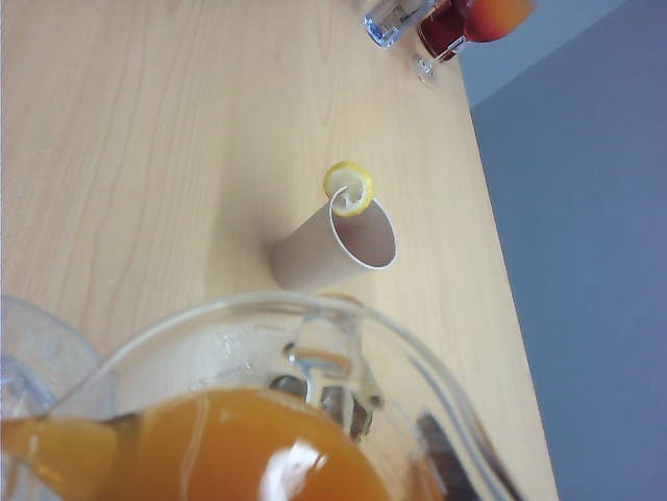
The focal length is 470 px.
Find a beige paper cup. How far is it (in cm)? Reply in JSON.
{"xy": [329, 249], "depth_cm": 35.8}
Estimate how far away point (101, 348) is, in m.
0.297
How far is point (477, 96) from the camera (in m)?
2.488
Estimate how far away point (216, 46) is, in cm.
48.7
